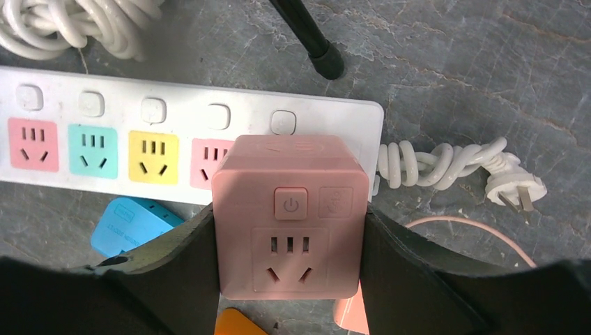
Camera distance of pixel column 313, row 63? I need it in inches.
Maybe 7.5 in.
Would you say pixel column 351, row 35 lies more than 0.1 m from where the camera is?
Yes.
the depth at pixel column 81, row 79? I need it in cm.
Somewhere near 19.0 cm.
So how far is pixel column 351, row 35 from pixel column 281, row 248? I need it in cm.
~15.4 cm
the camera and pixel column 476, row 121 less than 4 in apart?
No.
